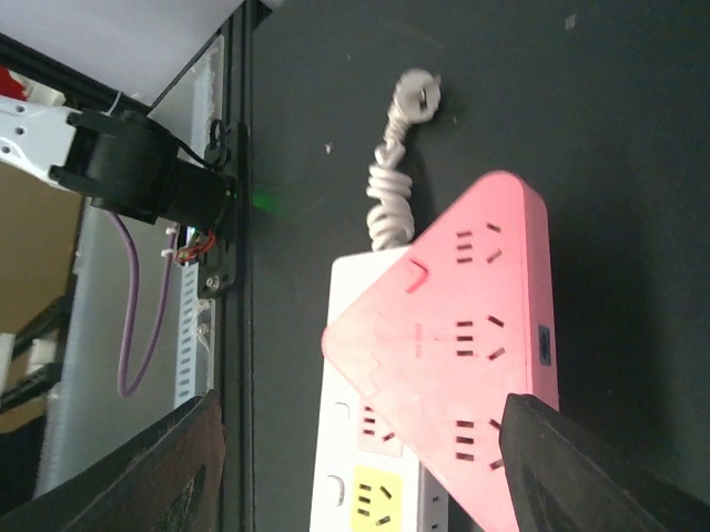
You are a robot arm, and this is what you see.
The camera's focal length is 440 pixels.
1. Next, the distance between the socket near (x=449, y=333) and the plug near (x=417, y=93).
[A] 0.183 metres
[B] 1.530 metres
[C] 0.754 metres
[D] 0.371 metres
[A] 0.183 metres
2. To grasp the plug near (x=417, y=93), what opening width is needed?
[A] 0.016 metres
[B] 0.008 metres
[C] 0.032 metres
[C] 0.032 metres
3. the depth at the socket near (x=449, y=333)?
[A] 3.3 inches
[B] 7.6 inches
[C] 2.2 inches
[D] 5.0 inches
[B] 7.6 inches
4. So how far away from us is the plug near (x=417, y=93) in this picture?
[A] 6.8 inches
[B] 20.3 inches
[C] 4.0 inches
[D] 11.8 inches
[D] 11.8 inches
